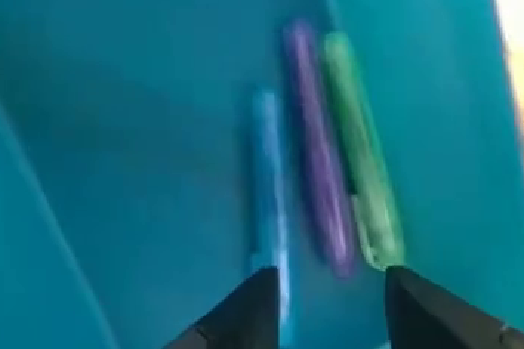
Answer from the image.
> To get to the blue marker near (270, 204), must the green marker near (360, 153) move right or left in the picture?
left
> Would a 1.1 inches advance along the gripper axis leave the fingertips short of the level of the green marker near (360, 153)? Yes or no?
yes
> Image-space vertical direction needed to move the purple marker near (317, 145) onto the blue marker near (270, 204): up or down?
down
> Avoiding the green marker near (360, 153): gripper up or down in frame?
down
